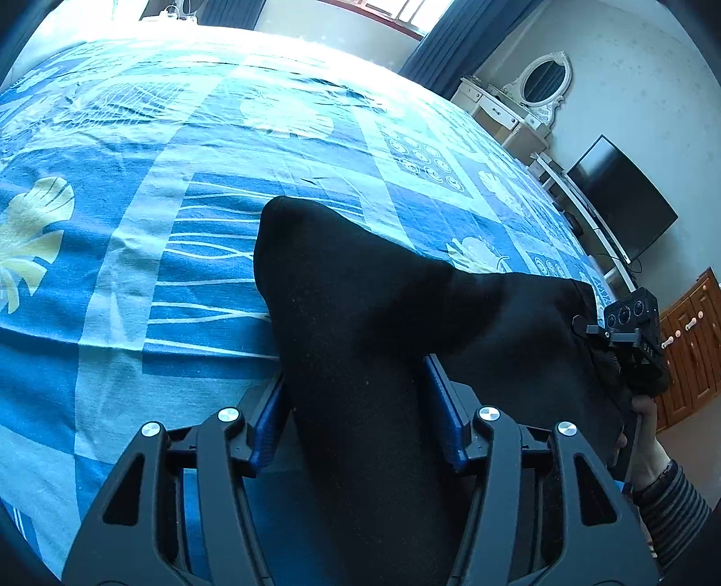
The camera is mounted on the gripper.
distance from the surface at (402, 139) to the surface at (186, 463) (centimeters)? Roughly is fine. Roughly 47 centimeters in a straight line.
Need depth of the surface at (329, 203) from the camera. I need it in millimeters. Roughly 214 millimeters.
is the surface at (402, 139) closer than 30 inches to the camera yep
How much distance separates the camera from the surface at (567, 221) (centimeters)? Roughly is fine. Roughly 146 centimeters from the viewpoint.
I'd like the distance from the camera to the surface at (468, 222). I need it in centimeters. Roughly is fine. Approximately 32 centimeters.
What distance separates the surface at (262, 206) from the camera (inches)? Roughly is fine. Estimated at 7 inches.
